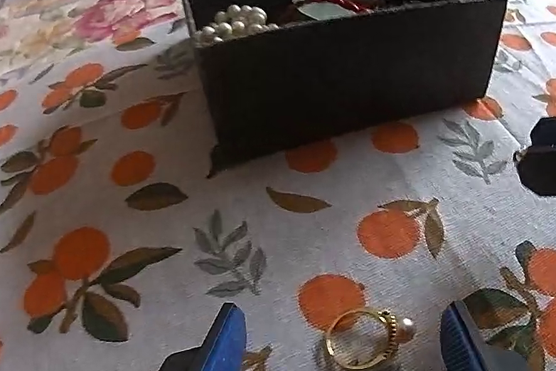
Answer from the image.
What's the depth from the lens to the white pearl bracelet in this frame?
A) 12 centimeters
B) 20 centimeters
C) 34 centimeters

B

